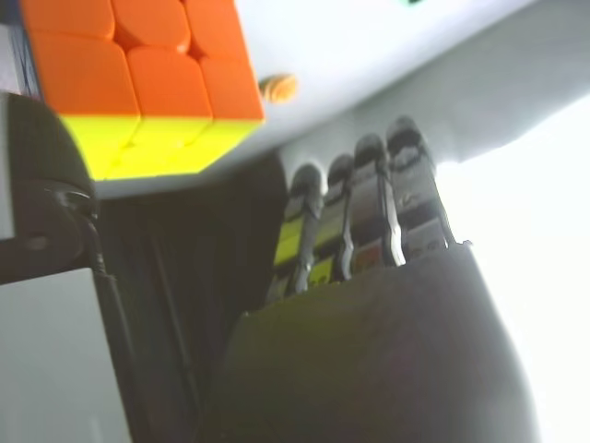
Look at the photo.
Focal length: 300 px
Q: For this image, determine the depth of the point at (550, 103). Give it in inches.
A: About 12.9 in.
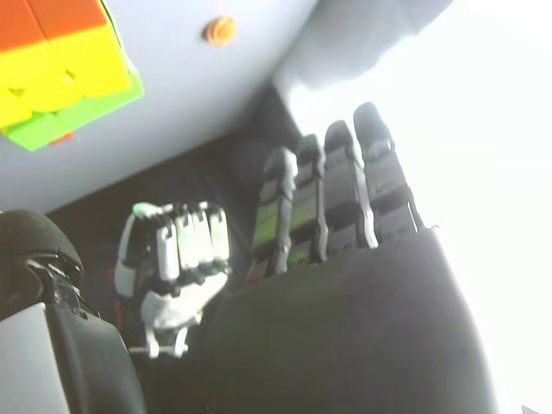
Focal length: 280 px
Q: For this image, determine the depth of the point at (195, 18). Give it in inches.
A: About 12.4 in.
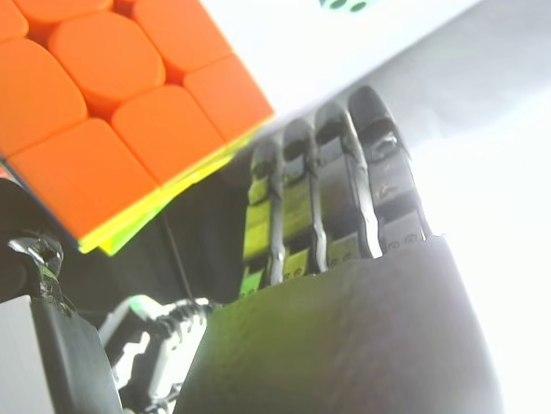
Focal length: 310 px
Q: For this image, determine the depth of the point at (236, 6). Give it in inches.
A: About 8.0 in.
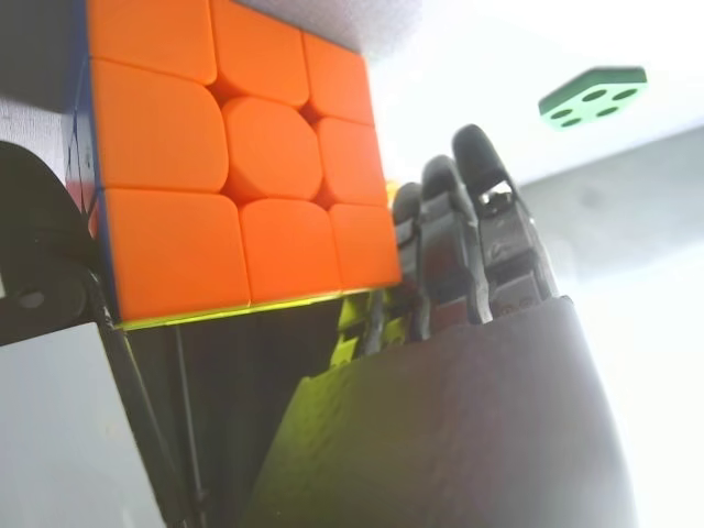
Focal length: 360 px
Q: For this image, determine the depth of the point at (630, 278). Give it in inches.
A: About 14.3 in.
